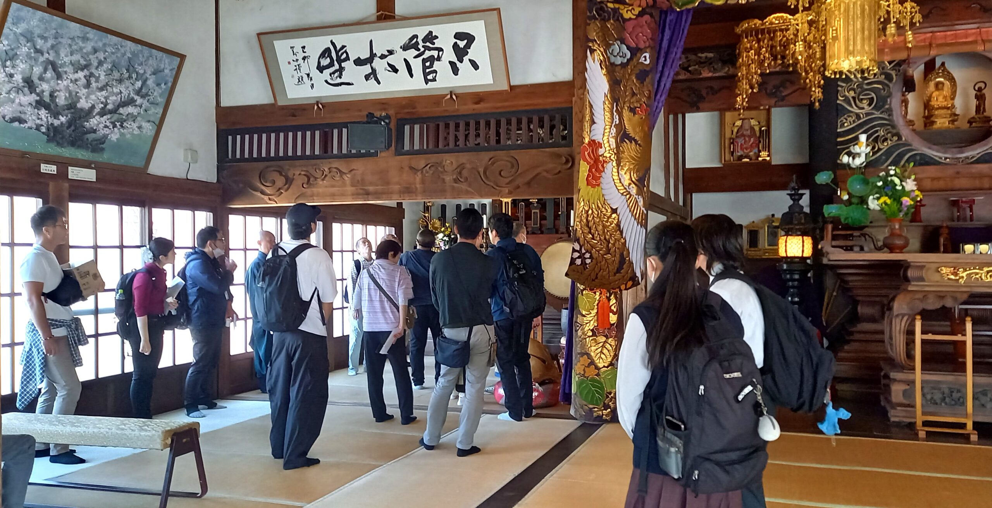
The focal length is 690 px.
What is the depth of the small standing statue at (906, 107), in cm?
654.3
